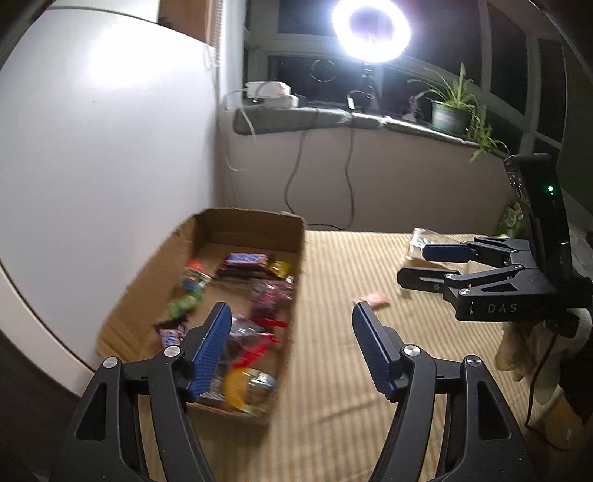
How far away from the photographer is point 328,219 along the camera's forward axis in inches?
28.32

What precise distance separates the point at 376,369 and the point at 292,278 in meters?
0.22

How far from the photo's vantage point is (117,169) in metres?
0.21

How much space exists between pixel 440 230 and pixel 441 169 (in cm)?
25.5

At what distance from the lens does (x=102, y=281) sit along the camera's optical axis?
0.654ft

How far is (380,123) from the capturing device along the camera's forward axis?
0.54m

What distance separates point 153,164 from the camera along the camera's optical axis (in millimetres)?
301

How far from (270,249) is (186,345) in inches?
10.57

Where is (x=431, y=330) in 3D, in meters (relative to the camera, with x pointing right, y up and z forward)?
(0.176, -0.106, 0.234)

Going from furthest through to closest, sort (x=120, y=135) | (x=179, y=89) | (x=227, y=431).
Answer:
(x=179, y=89)
(x=120, y=135)
(x=227, y=431)

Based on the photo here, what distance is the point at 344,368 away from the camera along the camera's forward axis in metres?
0.20

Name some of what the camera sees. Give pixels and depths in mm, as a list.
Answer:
- cardboard box (300, 267): 236 mm

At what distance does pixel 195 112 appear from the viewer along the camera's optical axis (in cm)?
41.2

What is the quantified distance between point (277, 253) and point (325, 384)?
20.1cm

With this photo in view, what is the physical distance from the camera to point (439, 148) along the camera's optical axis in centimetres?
56.9

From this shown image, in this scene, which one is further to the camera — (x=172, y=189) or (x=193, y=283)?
(x=172, y=189)

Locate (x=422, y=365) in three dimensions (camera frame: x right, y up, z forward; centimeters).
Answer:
(4.6, -4.2, 6.2)

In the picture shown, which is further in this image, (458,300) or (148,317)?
(148,317)
